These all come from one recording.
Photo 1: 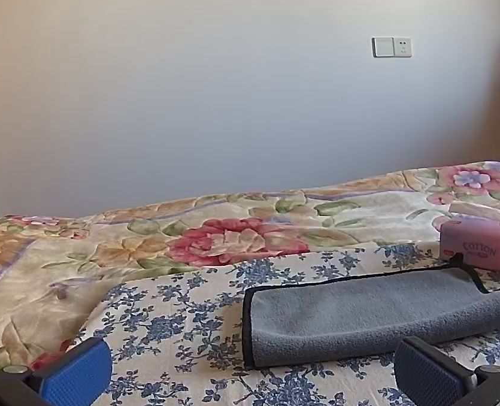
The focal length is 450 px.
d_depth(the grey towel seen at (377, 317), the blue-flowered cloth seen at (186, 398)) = 90 millimetres
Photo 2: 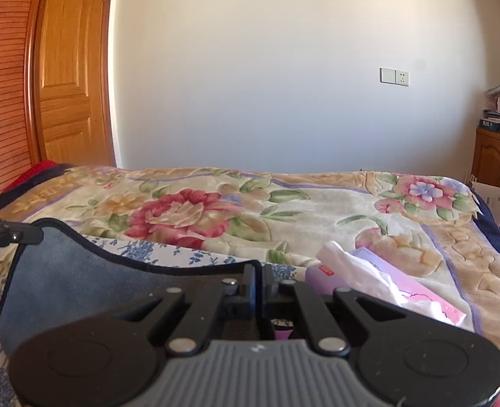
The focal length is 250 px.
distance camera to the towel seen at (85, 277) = 179 millimetres
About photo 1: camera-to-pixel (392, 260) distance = 619 millimetres
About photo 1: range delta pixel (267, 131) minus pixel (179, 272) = 1102 millimetres
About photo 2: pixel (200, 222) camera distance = 514 millimetres
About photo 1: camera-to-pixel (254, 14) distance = 1654 millimetres
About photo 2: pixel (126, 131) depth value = 1694 millimetres
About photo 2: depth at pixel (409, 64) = 1028 millimetres
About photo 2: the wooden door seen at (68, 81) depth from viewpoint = 1192 millimetres
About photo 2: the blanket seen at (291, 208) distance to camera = 560 millimetres
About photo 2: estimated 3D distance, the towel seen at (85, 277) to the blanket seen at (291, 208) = 450 millimetres
